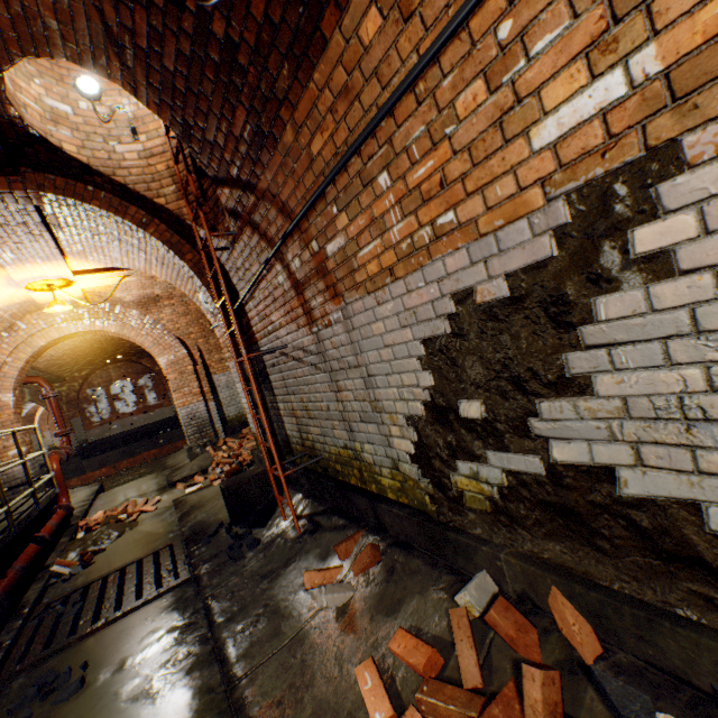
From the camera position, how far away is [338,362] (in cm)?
301

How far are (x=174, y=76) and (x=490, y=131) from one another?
2.43 meters

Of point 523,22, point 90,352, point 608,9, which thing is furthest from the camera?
point 90,352

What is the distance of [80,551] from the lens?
564cm

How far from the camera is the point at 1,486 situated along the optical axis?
4.53m

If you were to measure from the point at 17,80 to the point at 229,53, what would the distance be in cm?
275

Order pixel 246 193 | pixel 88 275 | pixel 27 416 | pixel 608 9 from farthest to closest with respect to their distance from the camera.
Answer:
pixel 27 416
pixel 88 275
pixel 246 193
pixel 608 9

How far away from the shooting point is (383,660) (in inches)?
80.3

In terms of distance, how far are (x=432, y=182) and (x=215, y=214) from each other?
310 centimetres

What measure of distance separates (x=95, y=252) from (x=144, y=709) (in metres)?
6.31

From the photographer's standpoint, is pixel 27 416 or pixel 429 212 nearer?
pixel 429 212

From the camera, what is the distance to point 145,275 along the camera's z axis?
7.88m

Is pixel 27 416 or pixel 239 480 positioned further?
pixel 27 416

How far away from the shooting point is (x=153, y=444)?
795 inches

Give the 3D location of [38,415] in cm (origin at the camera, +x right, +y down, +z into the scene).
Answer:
(-2791, 494, 3128)

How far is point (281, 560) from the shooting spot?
11.3 feet

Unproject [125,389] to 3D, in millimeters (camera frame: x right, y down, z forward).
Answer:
(-14171, 1869, 21750)

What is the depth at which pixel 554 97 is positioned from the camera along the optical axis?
1198 millimetres

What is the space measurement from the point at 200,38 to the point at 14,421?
378 inches

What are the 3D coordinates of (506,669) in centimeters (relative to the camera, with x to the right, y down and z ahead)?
(68, 142, 164)

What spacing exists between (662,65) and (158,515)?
8059 mm

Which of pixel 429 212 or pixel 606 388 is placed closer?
pixel 606 388

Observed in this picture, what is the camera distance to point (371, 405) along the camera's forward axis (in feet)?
9.05
